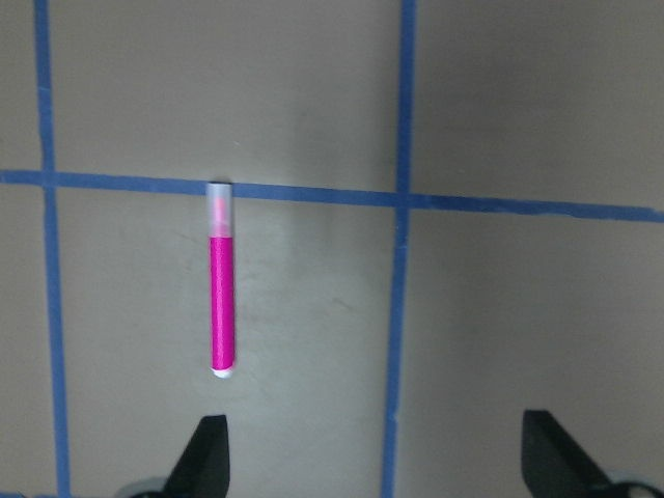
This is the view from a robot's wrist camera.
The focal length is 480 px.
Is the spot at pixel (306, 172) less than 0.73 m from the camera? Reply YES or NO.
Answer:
YES
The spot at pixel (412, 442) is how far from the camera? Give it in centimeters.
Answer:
~35.6 cm
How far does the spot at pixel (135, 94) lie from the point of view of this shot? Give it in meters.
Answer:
~0.317 m
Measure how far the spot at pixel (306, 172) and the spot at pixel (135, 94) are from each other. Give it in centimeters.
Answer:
~12.3 cm
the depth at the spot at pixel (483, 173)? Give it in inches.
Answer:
~12.9 in
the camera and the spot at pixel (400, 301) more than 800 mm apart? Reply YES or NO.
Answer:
NO
